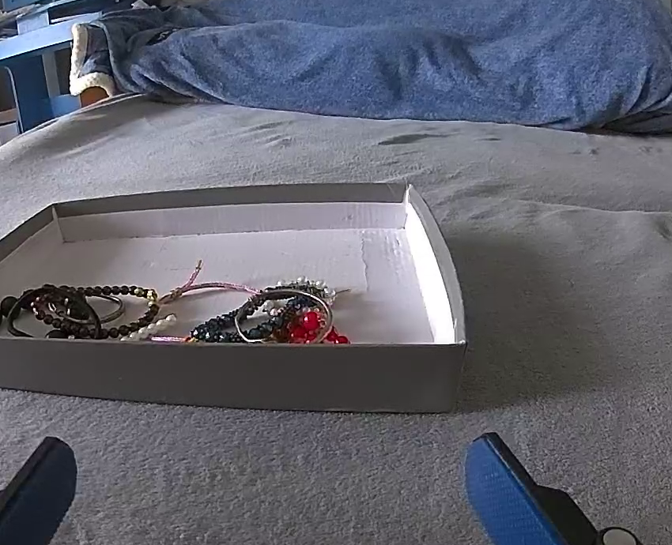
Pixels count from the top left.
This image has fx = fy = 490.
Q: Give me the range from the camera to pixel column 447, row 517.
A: Roughly 153 millimetres from the viewpoint.
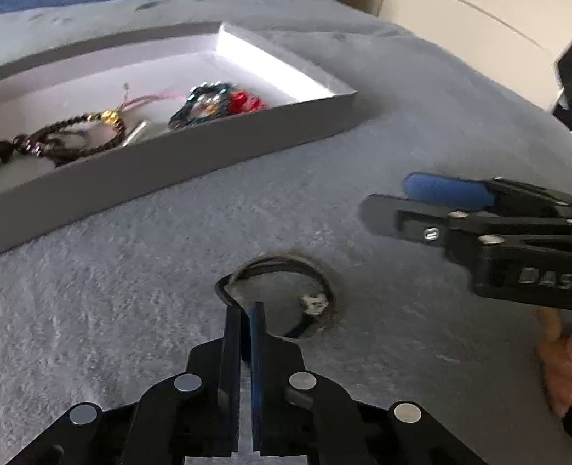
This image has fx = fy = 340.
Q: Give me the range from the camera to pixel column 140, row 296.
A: Roughly 130 millimetres from the viewpoint.
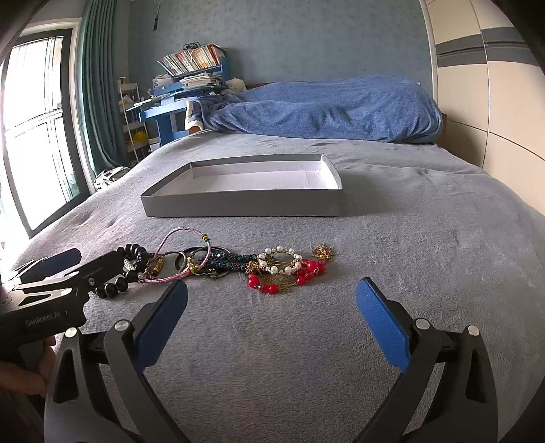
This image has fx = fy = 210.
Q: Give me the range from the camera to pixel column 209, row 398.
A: Roughly 87 millimetres from the viewpoint.
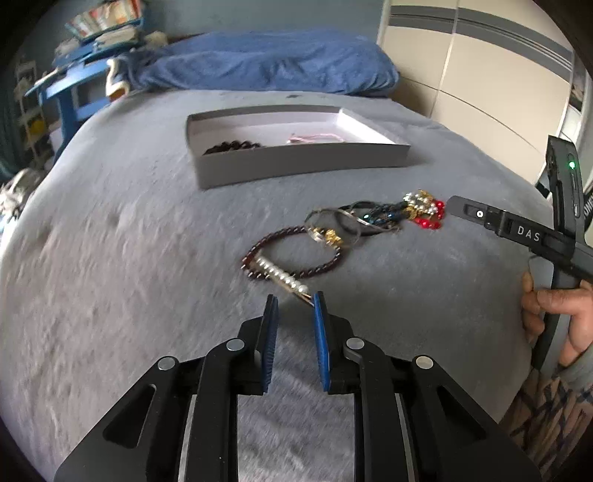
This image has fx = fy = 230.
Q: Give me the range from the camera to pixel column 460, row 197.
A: Roughly 167 millimetres from the viewpoint.
